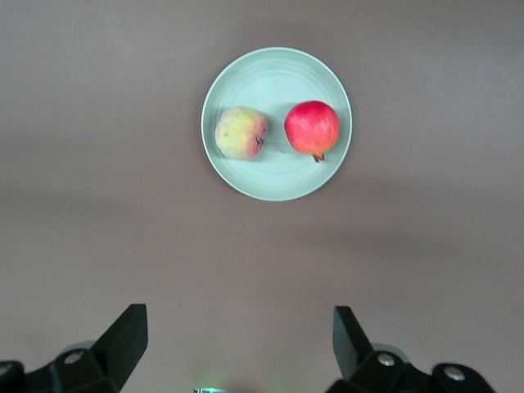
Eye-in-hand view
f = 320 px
Q1. Which sits nearest the claw tips: the bright red fruit near [312, 126] or the green plate near [270, 79]?
A1. the bright red fruit

Q2. The pale yellow-green fruit near [241, 127]: still ahead of the fingertips after they advance 20 inches in the direction they face? Write 1 for yes and 0 for no.
A2. 0

Q3. If the gripper were to line up with the pale yellow-green fruit near [241, 127], would it shift left or right?
A3. left

Q4. In the camera's picture, would you move the gripper up or down to point at the pale yellow-green fruit near [241, 127]?
A4. up

